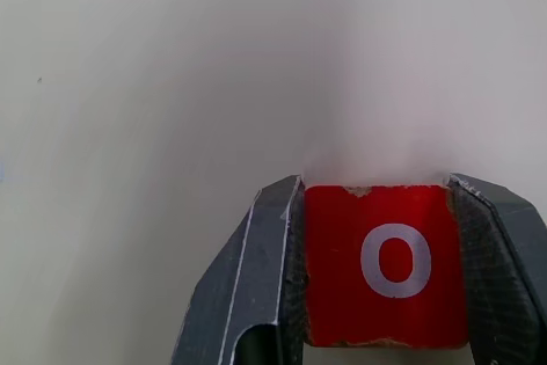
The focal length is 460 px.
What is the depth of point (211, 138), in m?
0.108
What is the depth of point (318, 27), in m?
0.119
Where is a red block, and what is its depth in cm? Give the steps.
Position in the image: (385, 286)
Edges: (386, 187), (386, 344)
Size in the image = 344 − 187 = 157 px
Real size ≈ 3.2 cm
Depth = focal length × real size ÷ size in the image = 460 × 3.2 ÷ 157 = 9.4 cm
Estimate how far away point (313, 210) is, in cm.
9.9
